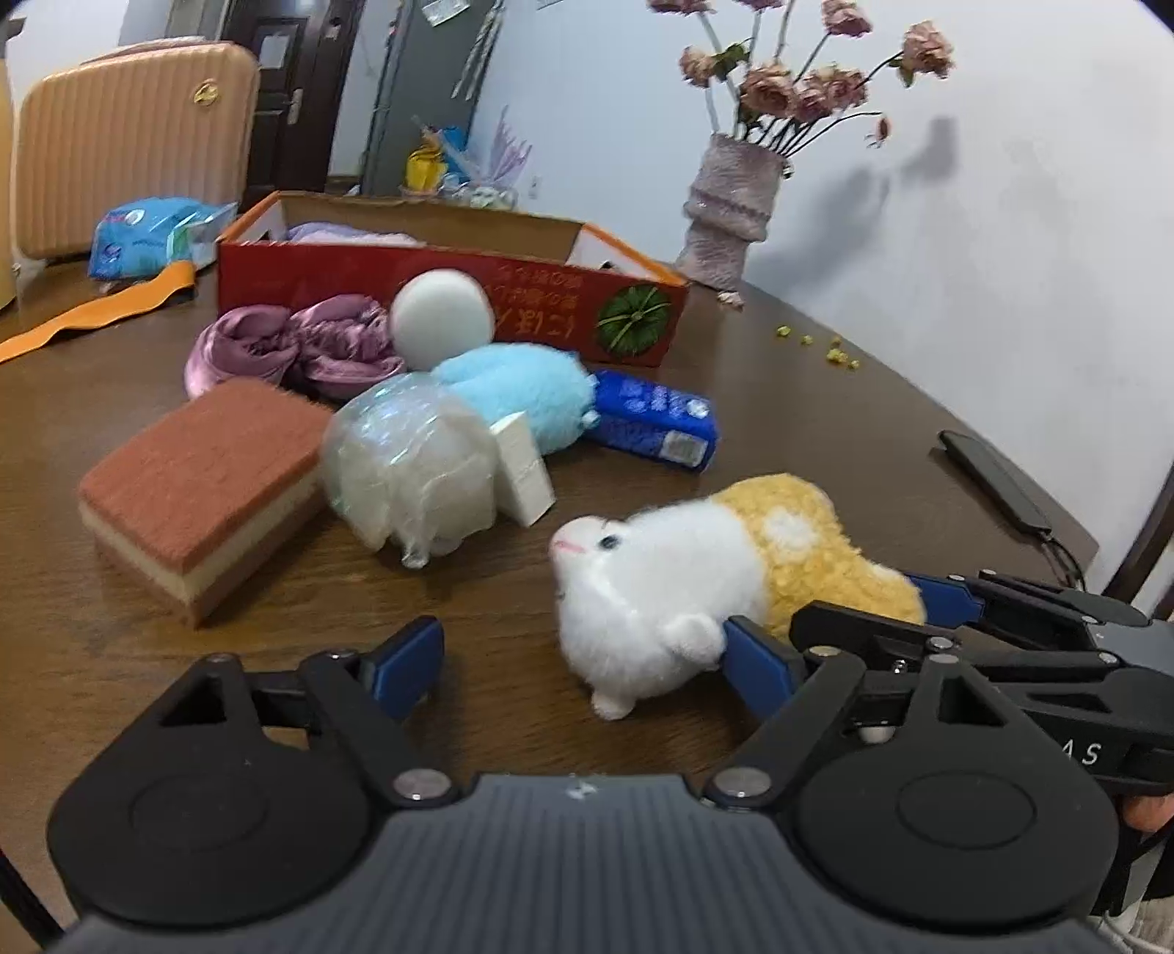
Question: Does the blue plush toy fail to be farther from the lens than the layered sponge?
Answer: no

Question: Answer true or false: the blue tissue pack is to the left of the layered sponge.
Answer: false

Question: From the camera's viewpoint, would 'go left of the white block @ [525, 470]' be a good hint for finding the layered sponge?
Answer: yes

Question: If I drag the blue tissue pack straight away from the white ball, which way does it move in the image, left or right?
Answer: right

